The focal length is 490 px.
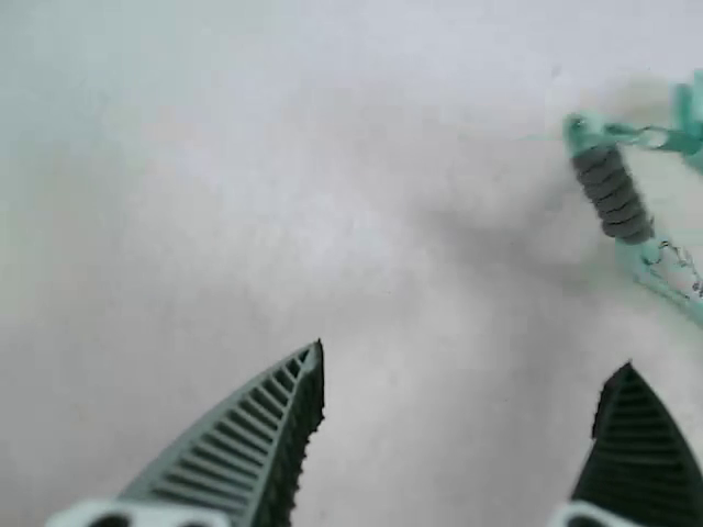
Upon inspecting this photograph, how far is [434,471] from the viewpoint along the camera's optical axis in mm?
177

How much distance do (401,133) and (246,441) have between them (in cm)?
17.1

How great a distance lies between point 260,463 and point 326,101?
18.3cm

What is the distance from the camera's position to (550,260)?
0.698ft

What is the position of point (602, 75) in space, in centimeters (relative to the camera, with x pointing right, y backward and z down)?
(12.9, -25.6, -9.8)

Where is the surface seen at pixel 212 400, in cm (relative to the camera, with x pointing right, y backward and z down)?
(-5.1, -18.0, 4.9)

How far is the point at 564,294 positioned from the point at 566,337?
0.018 m

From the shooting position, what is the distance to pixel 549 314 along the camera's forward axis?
203 millimetres

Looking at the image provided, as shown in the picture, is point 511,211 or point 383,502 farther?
point 511,211

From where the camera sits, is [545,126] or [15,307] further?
[545,126]

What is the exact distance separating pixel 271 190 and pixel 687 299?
183mm

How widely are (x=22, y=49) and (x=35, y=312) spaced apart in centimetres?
13.3

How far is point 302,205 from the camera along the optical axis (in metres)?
0.214

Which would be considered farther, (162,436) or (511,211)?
(511,211)

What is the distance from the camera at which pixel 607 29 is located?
269 mm

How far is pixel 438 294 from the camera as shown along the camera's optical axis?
0.666ft

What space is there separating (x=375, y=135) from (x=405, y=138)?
1.4 cm

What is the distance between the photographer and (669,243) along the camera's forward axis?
0.724ft

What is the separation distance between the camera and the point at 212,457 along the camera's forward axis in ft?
0.313

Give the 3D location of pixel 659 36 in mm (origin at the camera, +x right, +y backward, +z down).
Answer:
(167, -270, -124)

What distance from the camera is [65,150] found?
0.704 ft
